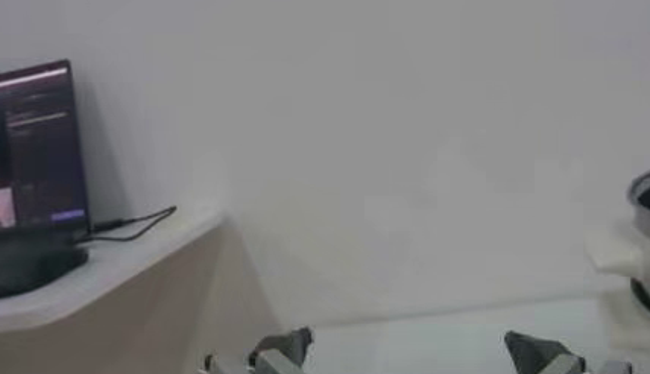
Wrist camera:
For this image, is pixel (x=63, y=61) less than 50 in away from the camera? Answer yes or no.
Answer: yes
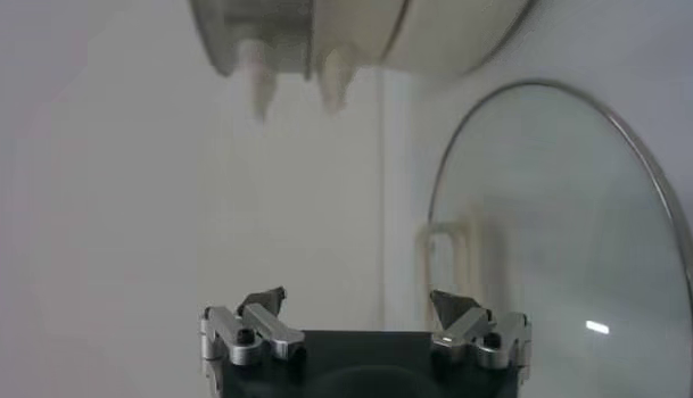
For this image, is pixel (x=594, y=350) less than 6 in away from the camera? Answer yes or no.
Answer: no
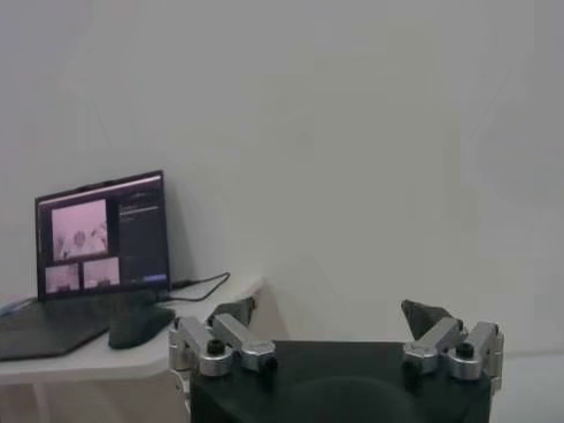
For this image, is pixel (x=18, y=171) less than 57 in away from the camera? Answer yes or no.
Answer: yes
